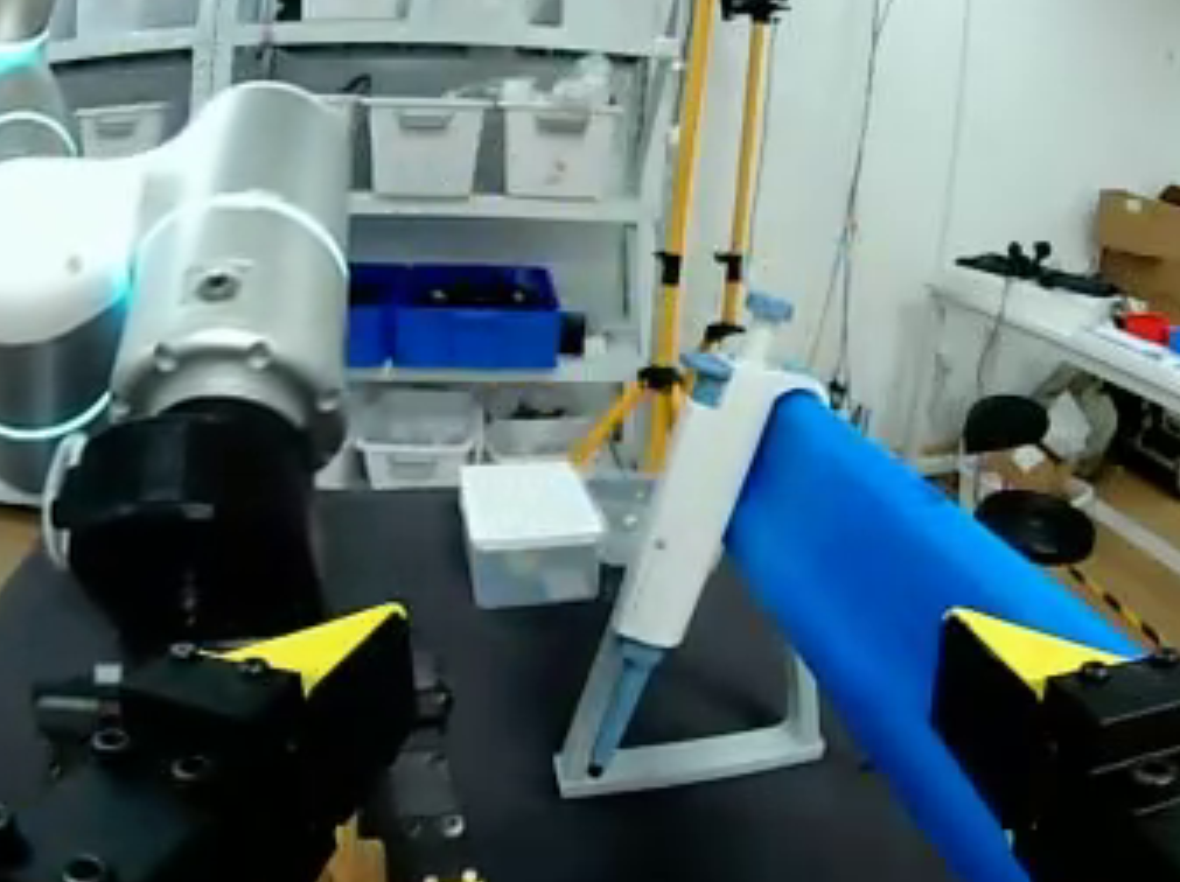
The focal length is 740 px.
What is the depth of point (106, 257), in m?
0.24
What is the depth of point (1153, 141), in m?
2.95
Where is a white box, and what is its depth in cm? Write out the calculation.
Pixel: (530, 512)
Endpoints: (465, 538), (605, 530)
Apparent span = sqrt((605 - 465)^2 + (538 - 530)^2) = 140 px
True span ≈ 10.7 cm
Distance = focal length * true span / apparent span = 740 * 10.7 / 140 = 56.6 cm
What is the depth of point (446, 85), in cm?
198.8
